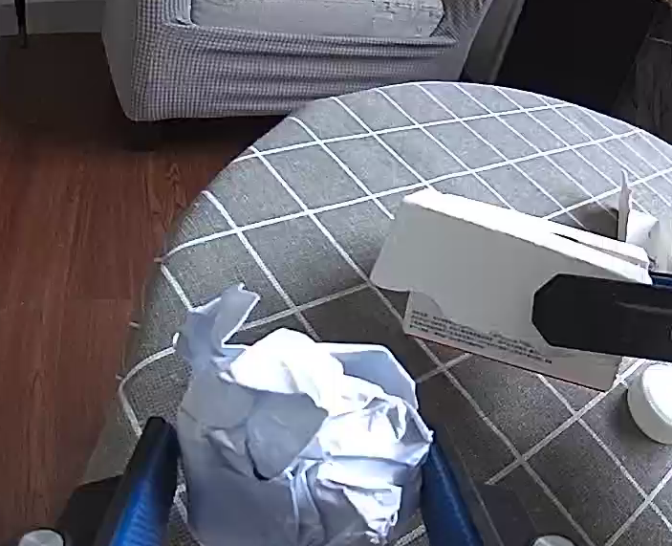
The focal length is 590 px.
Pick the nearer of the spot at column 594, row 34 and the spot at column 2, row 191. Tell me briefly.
The spot at column 2, row 191 is closer to the camera.

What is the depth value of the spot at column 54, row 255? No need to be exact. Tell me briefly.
I'd say 854 millimetres.

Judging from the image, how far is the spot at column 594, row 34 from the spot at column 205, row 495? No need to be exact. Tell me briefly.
Somewhere around 1707 millimetres.

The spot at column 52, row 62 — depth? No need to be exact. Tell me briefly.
Maybe 1264 millimetres.

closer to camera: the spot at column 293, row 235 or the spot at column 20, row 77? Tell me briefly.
Pretty sure it's the spot at column 293, row 235.

